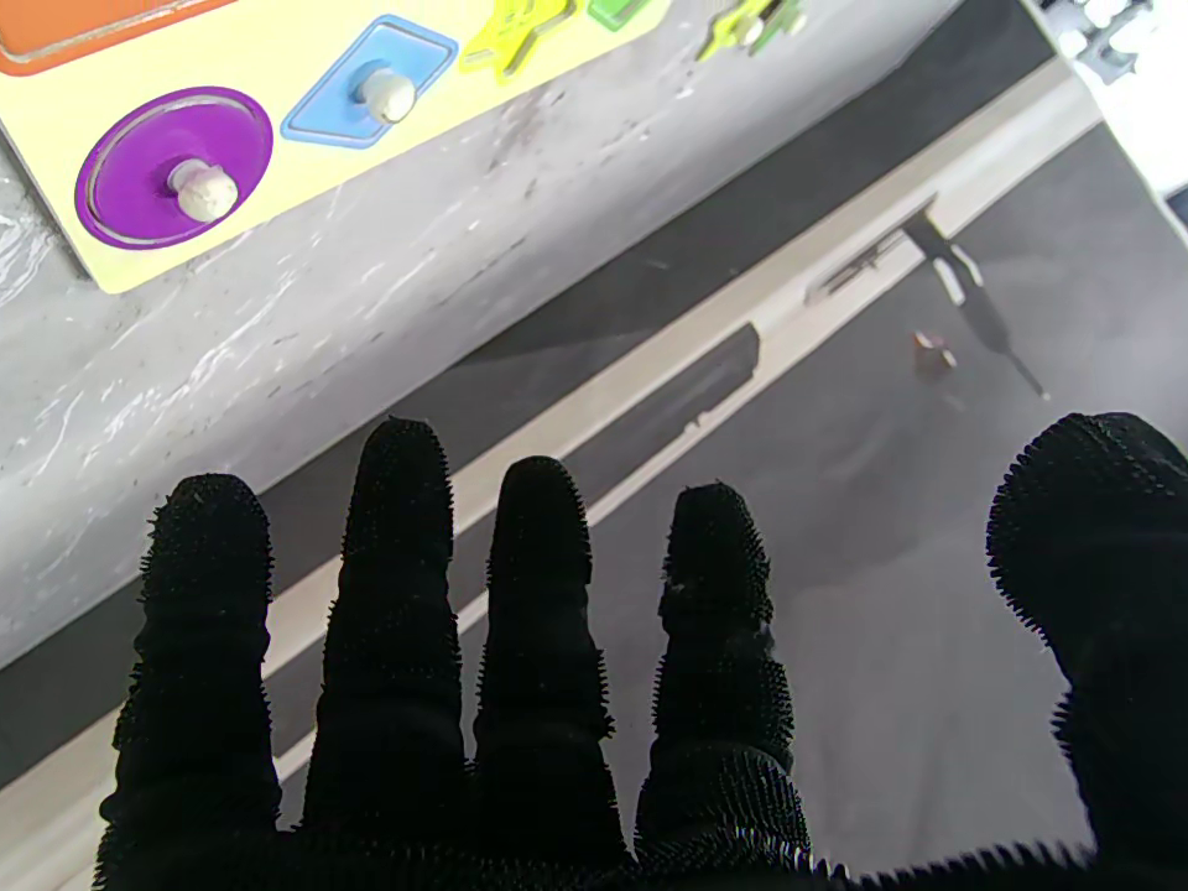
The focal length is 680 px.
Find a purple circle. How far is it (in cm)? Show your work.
Pixel: (206, 121)
Endpoints: (83, 222), (265, 114)
Size in pixels = √((265 - 83)² + (222 - 114)²) = 212 px
Physical size ≈ 4.8 cm
Depth = focal length × physical size / size in pixels = 680 × 4.8 / 212 = 15.4 cm
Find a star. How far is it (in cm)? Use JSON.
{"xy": [503, 57], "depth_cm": 21.2}
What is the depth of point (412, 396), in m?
0.531
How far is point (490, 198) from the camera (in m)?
0.311
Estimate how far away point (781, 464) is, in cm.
63.6
